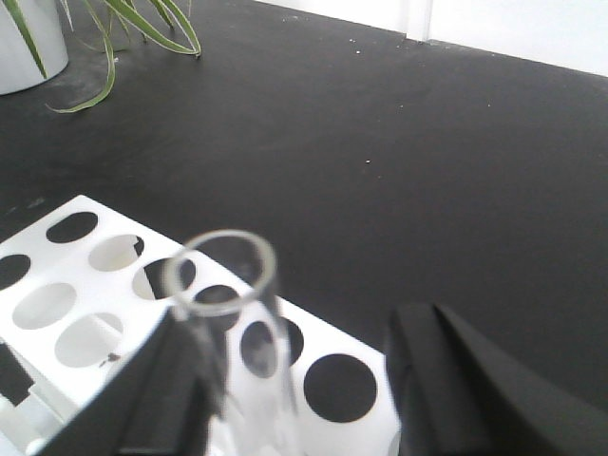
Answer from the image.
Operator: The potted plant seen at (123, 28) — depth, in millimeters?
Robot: It's about 679 mm away.
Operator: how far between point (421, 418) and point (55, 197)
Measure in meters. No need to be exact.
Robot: Best guess: 0.39 m.
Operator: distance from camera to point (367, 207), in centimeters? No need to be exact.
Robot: Estimated at 37 cm.
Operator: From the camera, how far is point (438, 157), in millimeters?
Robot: About 422 mm from the camera.
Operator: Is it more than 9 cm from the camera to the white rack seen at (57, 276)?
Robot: Yes
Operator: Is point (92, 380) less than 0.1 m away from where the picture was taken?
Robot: No
